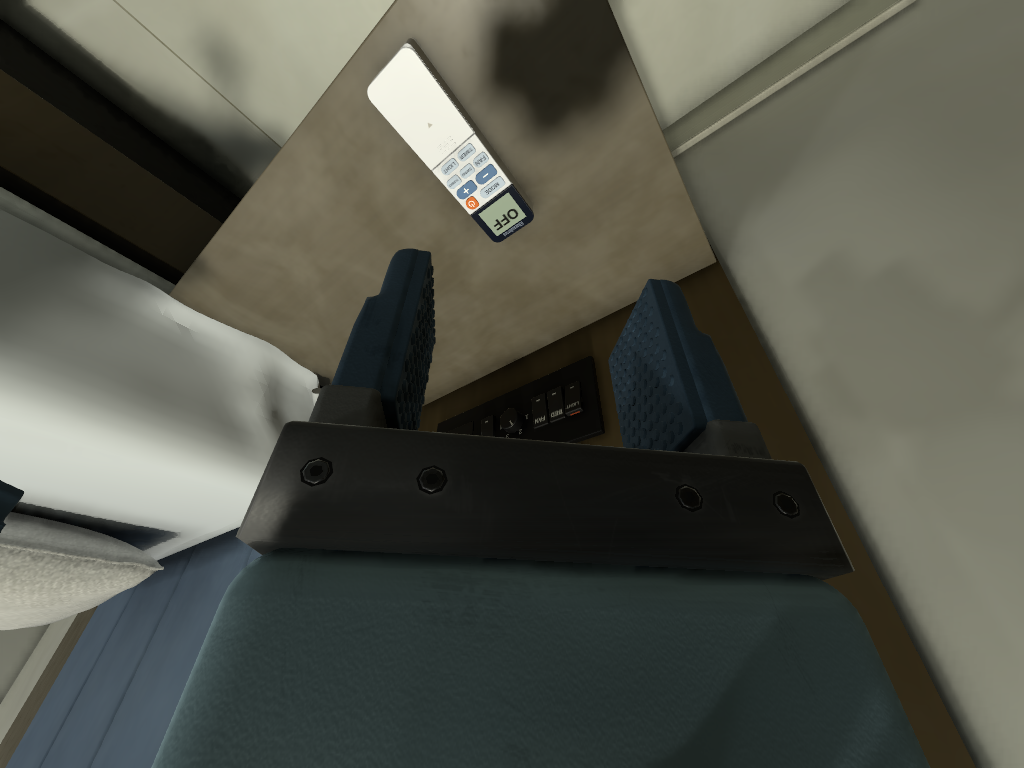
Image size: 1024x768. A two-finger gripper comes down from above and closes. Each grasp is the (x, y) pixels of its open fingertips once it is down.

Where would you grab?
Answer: [[432, 178], [493, 126]]

